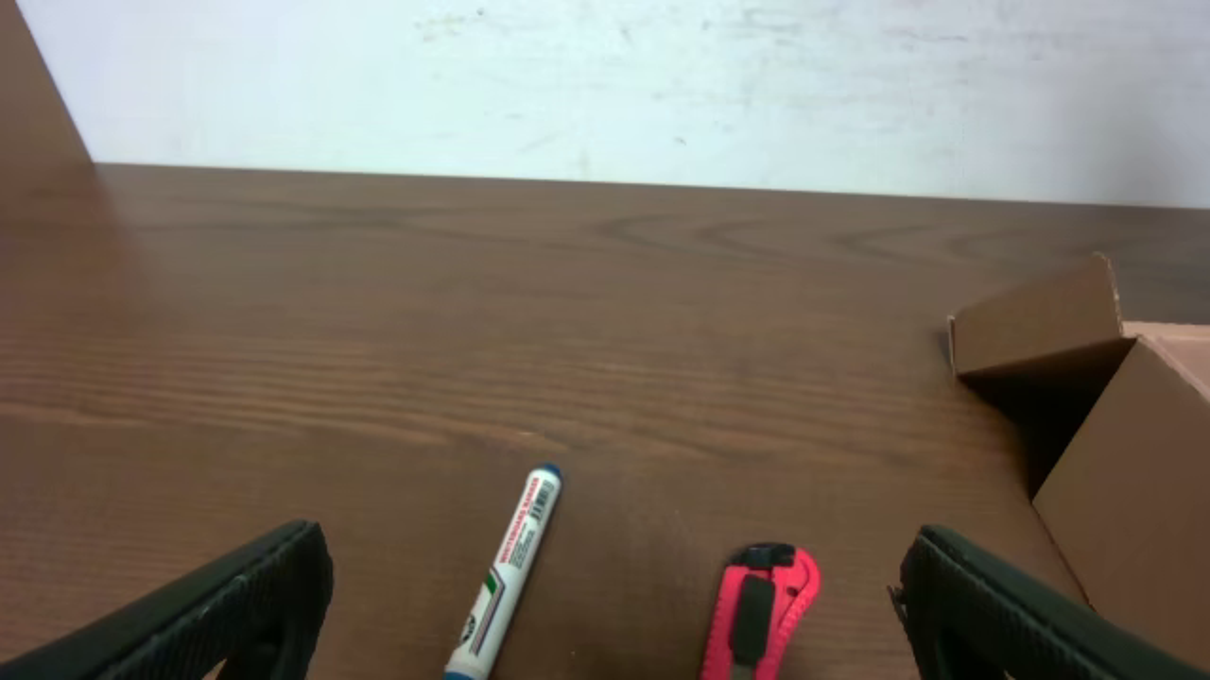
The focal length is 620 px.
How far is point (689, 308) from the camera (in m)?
0.422
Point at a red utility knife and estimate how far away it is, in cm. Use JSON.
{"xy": [770, 575], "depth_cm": 24.7}
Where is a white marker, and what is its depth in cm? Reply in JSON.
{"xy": [484, 629], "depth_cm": 22.3}
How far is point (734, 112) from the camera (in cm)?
54.0
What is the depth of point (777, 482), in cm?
30.0
